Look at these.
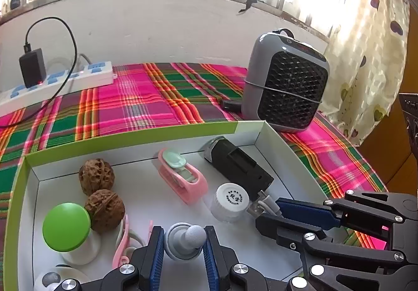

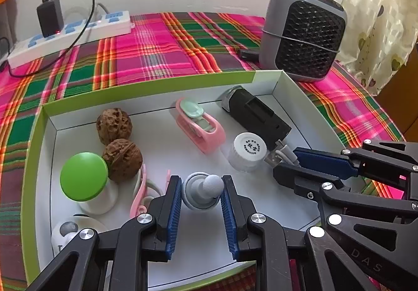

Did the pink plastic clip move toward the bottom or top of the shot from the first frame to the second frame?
top

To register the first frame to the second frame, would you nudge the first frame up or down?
up

